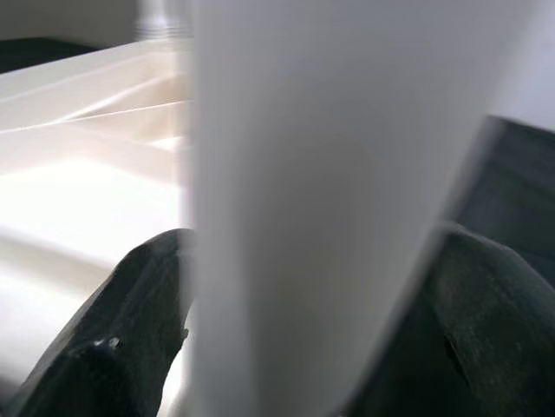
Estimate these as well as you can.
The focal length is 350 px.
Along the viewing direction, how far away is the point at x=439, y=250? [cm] About 8.3 centimeters.
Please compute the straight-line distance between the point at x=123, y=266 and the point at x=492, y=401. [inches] About 3.0 inches.
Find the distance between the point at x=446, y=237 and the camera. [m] About 0.082 meters.
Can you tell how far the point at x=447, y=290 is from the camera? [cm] About 8.0 centimeters.
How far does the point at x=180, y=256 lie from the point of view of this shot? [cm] About 7.9 centimeters.
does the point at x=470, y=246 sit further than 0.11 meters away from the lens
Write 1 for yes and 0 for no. 0
